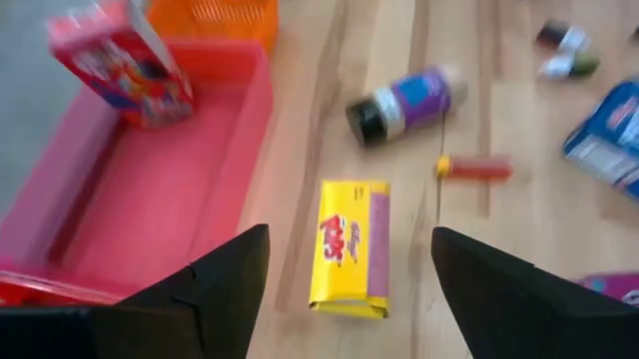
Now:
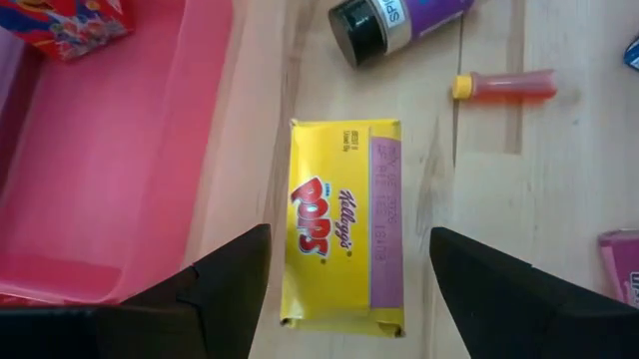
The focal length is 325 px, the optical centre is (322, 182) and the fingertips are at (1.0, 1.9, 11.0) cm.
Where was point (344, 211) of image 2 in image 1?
[353, 234]
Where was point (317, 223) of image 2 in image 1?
[336, 242]
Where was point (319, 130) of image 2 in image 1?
[339, 185]
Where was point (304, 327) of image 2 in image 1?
[323, 310]
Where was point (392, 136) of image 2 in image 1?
[384, 192]
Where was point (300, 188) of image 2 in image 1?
[326, 220]
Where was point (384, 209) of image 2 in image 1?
[378, 235]
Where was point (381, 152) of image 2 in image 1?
[377, 201]
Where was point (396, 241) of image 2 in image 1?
[385, 258]
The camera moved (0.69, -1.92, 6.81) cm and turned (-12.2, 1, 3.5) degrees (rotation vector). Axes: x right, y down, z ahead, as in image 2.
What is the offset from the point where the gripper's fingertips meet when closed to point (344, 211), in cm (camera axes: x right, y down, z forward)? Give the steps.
Same point in image 1: (353, 234)
Lens distortion: small
Without the rotation = (353, 234) rotated by (12.2, -1, -3.5) degrees = (348, 163)
Parallax in y = 163 − 211 = -48 px
Pixels from centre = 163 − 182 = -19 px
Depth = (focal length × move down − pixels from centre × move ahead) ÷ parallax = (325 × (-1.92) − (-19) × 6.81) ÷ (-48) = (-624 − (-129.39)) ÷ (-48) = -494.61 ÷ (-48) = 10.3 cm
Right of the camera = (x − centre x) × depth ÷ focal length = (344 − 322) × 10.3 ÷ 325 = 0.7 cm
Down from the camera = (y − centre y) × depth ÷ focal length = (211 − 182) × 10.3 ÷ 325 = 0.9 cm
From the fingertips = (right, down, depth) − fingertips = (0.7, 0.9, 10.3) − (1.0, 1.9, 11.0) = (-0.3, -1.0, -0.7) cm
Is that point where the fingertips would close? maybe
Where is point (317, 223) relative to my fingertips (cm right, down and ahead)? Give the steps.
Same point in image 1: (336, 242)
Lens distortion: small
Without the rotation = (336, 242) rotated by (12.2, -1, -3.5) degrees = (332, 171)
Parallax in y = 171 − 223 = -52 px
Pixels from centre = 171 − 182 = -11 px
Depth = (focal length × move down − pixels from centre × move ahead) ÷ parallax = (325 × (-1.92) − (-11) × 6.81) ÷ (-52) = (-624 − (-74.91)) ÷ (-52) = -549.09 ÷ (-52) = 10.6 cm
Right of the camera = (x − centre x) × depth ÷ focal length = (317 − 322) × 10.6 ÷ 325 = -0.2 cm
Down from the camera = (y − centre y) × depth ÷ focal length = (223 − 182) × 10.6 ÷ 325 = 1.3 cm
From the fingertips = (right, down, depth) − fingertips = (-0.2, 1.3, 10.6) − (1.0, 1.9, 11.0) = (-1.2, -0.6, -0.4) cm
Is that point where the fingertips would close? yes
